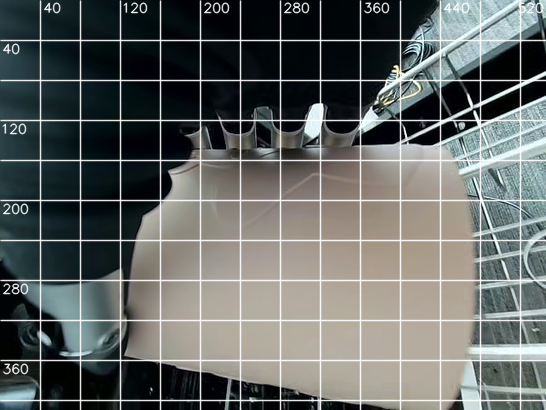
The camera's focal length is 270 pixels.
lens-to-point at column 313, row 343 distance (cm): 9
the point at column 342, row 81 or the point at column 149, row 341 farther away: point at column 149, row 341
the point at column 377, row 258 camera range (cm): 9
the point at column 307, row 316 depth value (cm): 9
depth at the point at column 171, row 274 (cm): 10
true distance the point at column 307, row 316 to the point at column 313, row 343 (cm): 1
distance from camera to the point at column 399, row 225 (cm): 9
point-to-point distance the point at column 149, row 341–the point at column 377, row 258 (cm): 9
